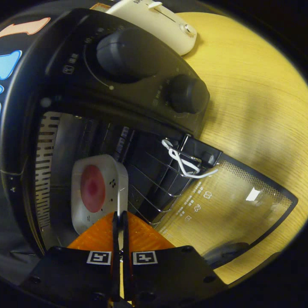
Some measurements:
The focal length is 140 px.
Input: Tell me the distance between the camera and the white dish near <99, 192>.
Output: Around 6.6 inches
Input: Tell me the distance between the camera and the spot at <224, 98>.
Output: Around 6.2 inches
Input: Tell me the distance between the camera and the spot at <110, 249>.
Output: Around 2.7 inches
